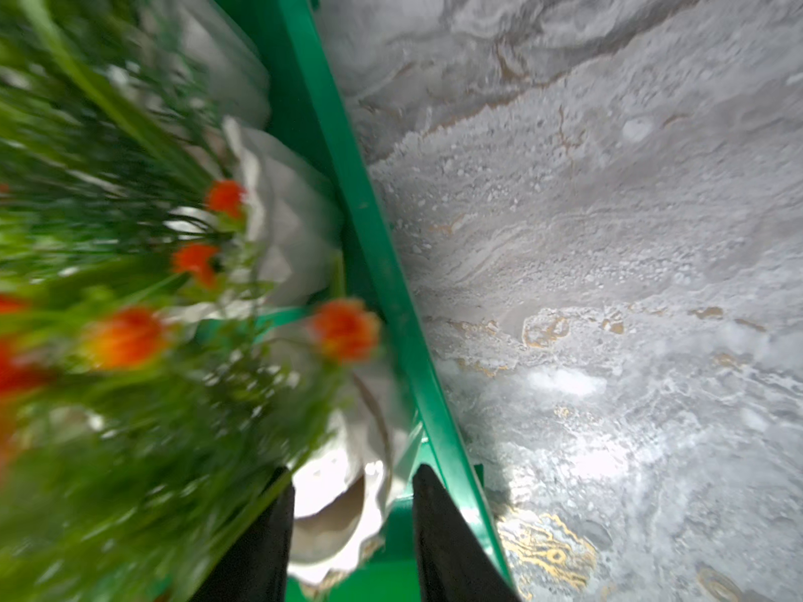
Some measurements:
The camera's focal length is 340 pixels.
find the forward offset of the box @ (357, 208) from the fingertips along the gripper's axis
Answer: 7.1 cm
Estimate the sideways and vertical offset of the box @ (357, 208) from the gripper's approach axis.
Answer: left by 0.1 cm / up by 5.7 cm
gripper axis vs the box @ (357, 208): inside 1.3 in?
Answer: no
